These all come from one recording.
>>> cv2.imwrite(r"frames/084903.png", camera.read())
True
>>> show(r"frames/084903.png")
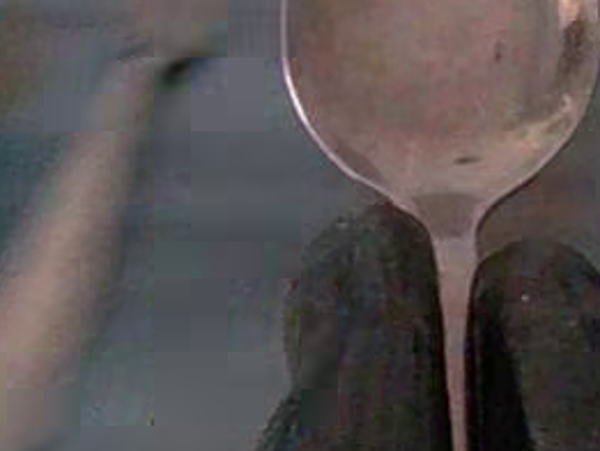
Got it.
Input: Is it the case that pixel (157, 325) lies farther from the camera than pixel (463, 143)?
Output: Yes
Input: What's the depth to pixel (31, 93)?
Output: I'd say 222 millimetres.
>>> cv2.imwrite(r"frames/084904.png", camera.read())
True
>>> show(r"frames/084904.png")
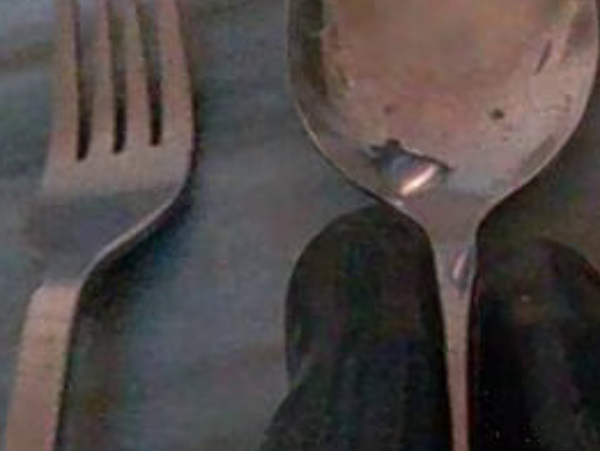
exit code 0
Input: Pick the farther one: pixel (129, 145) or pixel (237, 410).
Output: My answer is pixel (129, 145).
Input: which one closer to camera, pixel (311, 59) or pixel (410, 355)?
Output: Pixel (410, 355).
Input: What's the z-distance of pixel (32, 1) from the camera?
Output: 164 millimetres.
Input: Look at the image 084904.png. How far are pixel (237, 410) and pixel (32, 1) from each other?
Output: Just about 93 millimetres.
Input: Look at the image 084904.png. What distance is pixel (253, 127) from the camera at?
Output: Maybe 131 millimetres.
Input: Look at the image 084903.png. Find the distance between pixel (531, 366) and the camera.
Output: The camera is 70 millimetres from pixel (531, 366).
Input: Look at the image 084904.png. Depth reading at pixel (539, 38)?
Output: About 118 millimetres from the camera.
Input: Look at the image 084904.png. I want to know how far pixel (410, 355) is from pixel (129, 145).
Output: 68 millimetres or so.
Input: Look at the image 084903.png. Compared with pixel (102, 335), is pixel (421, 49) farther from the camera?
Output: No
